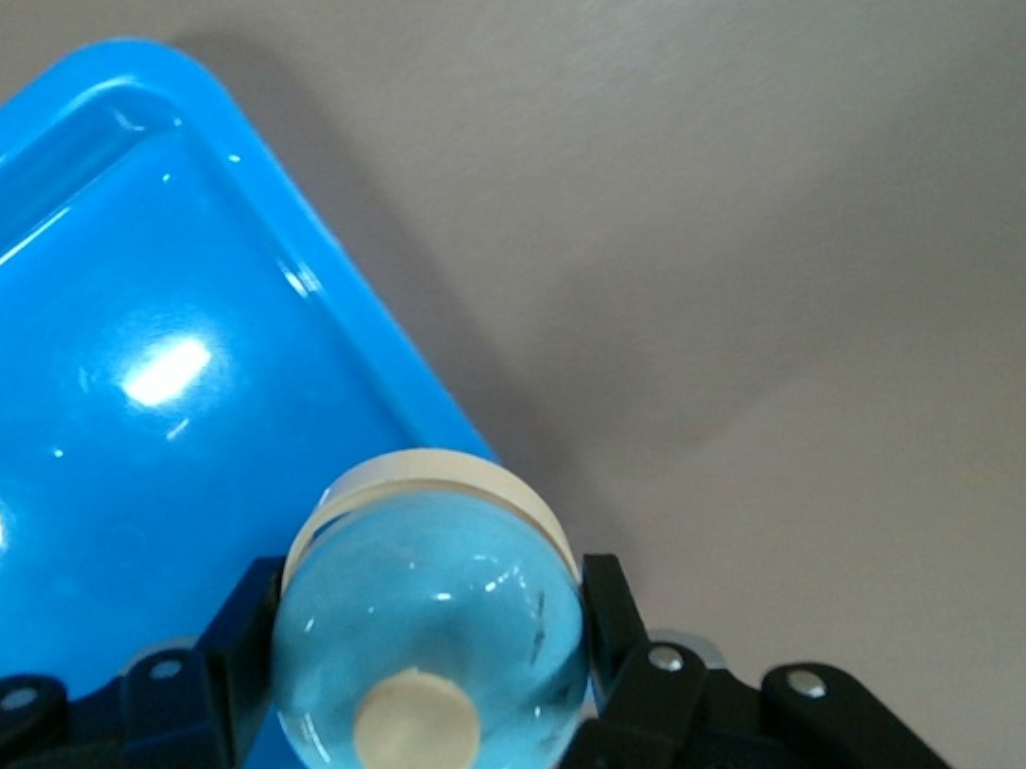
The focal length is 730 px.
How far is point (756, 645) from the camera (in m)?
0.271
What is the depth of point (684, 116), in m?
0.245
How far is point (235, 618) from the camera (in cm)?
12.9
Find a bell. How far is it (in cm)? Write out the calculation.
Pixel: (431, 620)
Edges: (278, 609), (582, 609)
Size in pixels = 582 - 278 = 304 px
True size ≈ 5.4 cm
Distance = focal length × true size / size in pixels = 730 × 5.4 / 304 = 13.0 cm
